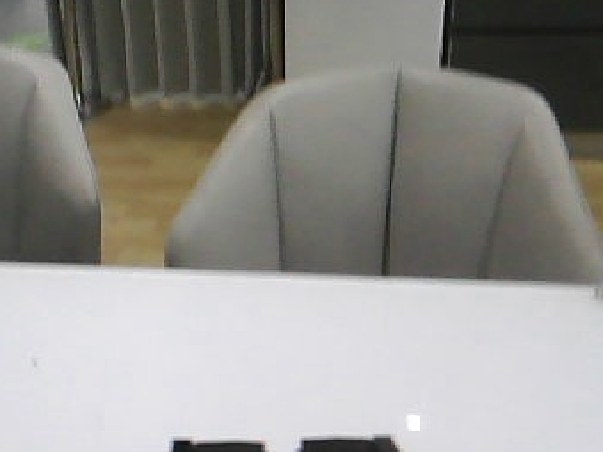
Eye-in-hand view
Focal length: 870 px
Question: Distance from the spot at pixel [79, 157] to the spot at pixel [562, 182], in centimetres? Digits only.
Answer: 58.1

Question: the depth at the spot at pixel [79, 157], in centimetres? Digits only.
Answer: 110.1

Question: Of the spot at pixel [562, 182] and the spot at pixel [545, 365], is the latter farther from the camera? Return a boolean.
Answer: False

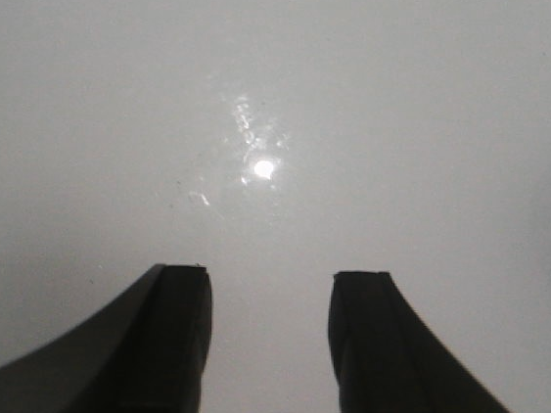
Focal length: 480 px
Question: Distance from the spot at pixel [184, 173] to the spot at pixel [362, 87], in centimetres? Digits only.
Answer: 16.6

Question: the depth at the spot at pixel [427, 365], in centimetres? Digits only.
Answer: 8.2

Question: Of the spot at pixel [93, 410] and the spot at pixel [434, 239], is the latter farther from the camera? Return a boolean.
Answer: True

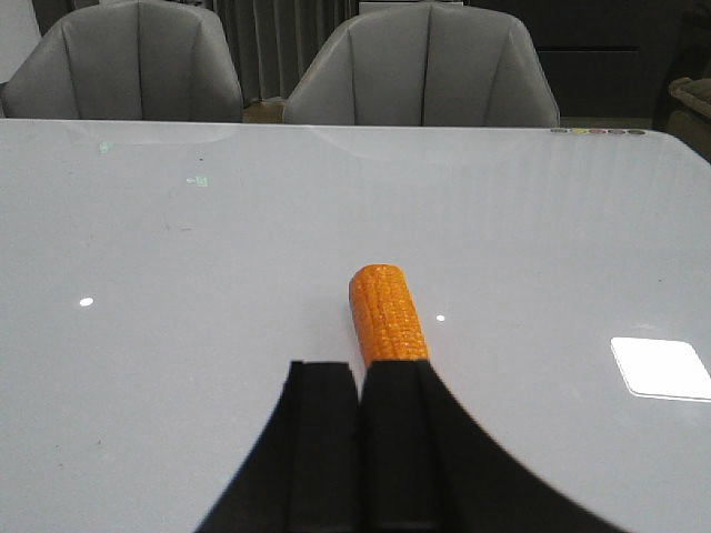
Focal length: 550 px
Question: Distance from the spot at pixel [286, 267] to the spot at pixel [169, 48], in centimetres? Digits only.
Answer: 84.0

Question: the depth at the spot at pixel [278, 189], in centimetres? Digits only.
Answer: 65.6

Question: Of the spot at pixel [234, 150] and the spot at pixel [482, 453], is the latter farther from the camera? Return a boolean.
Answer: False

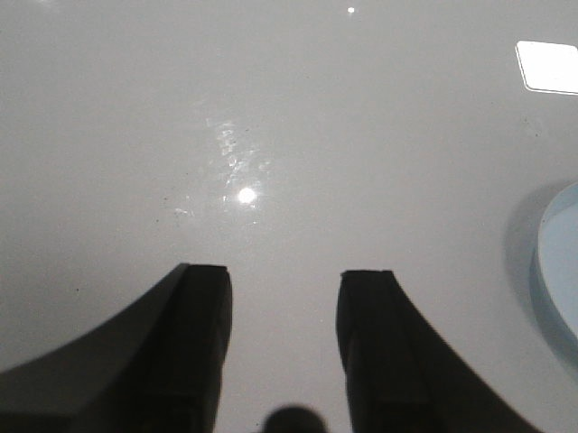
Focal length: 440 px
Question: Distance from the spot at pixel [148, 285] to the spot at pixel [280, 28], in centimetres? Digits only.
Answer: 30.6

Question: the depth at the spot at pixel [280, 28], in centimetres? Digits only.
Answer: 48.2

Question: Of the spot at pixel [340, 401] and the spot at pixel [217, 45], is the latter farther from the camera? Return a boolean.
Answer: True

